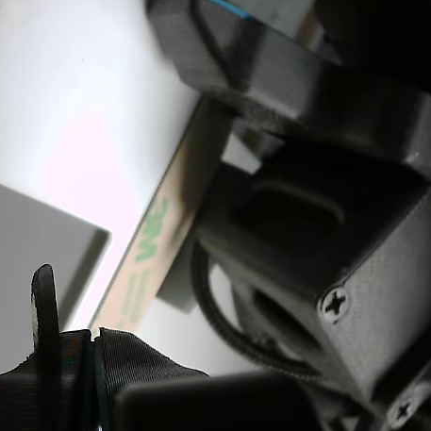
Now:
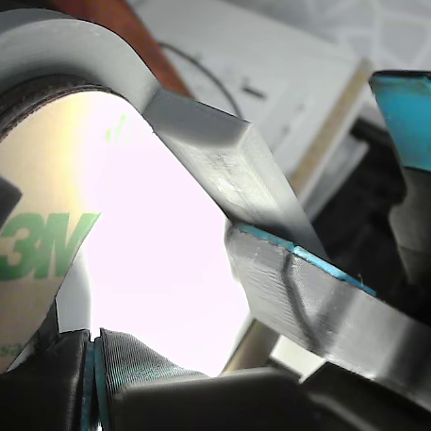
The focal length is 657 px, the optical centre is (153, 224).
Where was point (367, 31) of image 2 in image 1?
out of view
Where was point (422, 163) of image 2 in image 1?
out of view
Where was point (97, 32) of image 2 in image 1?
out of view
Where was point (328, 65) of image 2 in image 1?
out of view
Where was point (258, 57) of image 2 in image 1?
out of view
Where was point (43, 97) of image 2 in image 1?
out of view
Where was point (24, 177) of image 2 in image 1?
out of view
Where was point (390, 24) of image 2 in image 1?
out of view
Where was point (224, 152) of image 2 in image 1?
out of view
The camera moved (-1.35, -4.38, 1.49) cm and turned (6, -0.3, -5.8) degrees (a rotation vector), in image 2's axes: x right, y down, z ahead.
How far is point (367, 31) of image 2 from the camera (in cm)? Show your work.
Same point in image 1: out of view, so can't triangulate
Depth ≈ 209.2 cm
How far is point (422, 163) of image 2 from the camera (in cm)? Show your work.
Same point in image 1: out of view, so can't triangulate
Depth ≈ 16.9 cm
